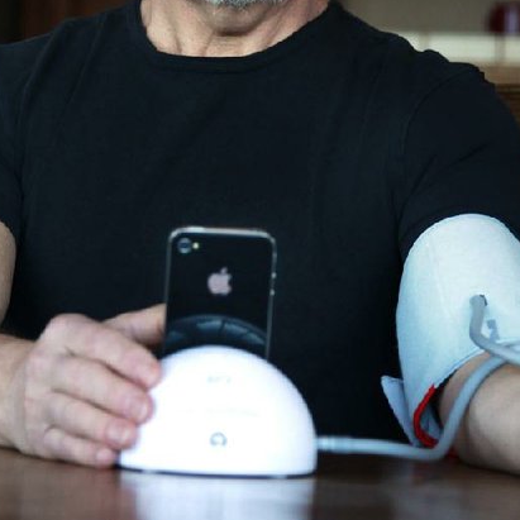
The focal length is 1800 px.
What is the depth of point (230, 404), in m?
0.929
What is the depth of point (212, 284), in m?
1.055
